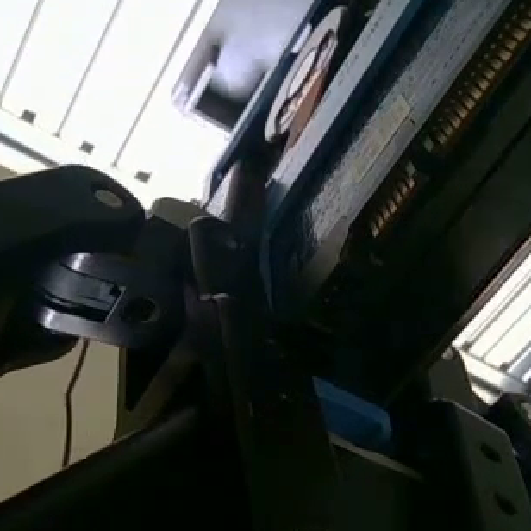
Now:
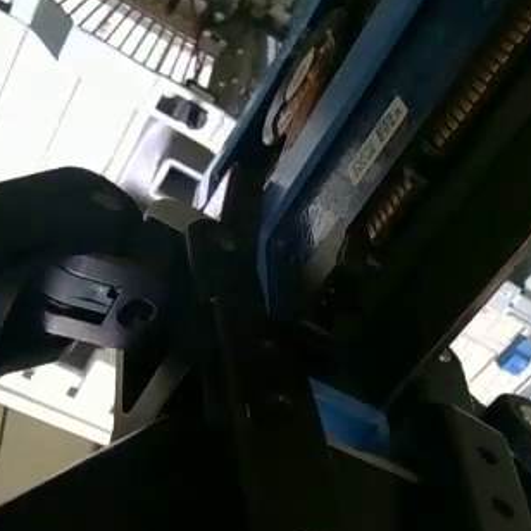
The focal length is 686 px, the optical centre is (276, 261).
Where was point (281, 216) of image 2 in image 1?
moved
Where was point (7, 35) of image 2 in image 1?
out of view
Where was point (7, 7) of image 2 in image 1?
out of view
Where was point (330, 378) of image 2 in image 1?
moved
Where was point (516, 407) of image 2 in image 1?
on the gripper
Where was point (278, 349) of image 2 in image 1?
on the gripper
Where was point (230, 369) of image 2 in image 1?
on the gripper
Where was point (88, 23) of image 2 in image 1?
out of view
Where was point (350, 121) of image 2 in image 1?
moved
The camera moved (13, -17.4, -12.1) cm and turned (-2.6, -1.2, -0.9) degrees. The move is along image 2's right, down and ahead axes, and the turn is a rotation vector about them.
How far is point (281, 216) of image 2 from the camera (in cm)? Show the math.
Match in image 1: it moved, so can't triangulate
Estimated depth ≈ 14.0 cm
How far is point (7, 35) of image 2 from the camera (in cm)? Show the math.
Match in image 1: out of view, so can't triangulate
Estimated depth ≈ 41.9 cm
